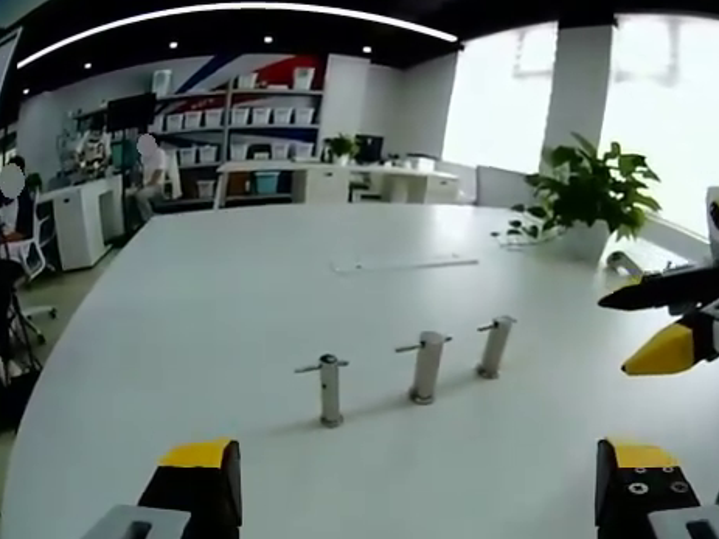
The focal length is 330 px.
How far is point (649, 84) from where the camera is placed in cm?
153.4

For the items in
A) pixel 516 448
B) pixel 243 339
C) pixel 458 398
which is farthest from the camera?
pixel 243 339

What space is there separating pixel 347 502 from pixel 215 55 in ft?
20.446

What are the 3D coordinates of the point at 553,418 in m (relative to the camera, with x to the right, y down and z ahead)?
(0.175, 0.135, 0.239)

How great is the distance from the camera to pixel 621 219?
646 millimetres

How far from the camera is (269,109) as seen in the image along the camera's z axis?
4.639 m

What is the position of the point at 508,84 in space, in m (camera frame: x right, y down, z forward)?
(1.651, -2.257, 3.162)

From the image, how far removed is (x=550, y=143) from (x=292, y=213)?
9.000 ft

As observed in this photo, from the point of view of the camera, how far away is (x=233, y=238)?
2.273ft

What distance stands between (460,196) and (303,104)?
3.124m

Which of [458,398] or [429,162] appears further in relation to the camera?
[429,162]

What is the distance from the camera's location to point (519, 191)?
69.96 inches

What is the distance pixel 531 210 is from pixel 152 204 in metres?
4.286

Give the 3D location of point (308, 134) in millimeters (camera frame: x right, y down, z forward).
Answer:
(-897, -2228, 5075)

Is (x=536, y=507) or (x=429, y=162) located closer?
(x=536, y=507)

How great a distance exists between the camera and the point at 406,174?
11.491ft

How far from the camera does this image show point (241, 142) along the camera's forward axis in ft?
15.569

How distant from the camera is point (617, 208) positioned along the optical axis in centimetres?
64.9

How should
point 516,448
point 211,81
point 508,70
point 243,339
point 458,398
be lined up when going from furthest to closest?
point 211,81 → point 508,70 → point 243,339 → point 458,398 → point 516,448

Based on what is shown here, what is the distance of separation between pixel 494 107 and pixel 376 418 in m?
4.129

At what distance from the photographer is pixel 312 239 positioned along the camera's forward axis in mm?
704

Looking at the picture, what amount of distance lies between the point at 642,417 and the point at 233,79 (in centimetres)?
579.6

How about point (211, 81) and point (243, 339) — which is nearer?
point (243, 339)
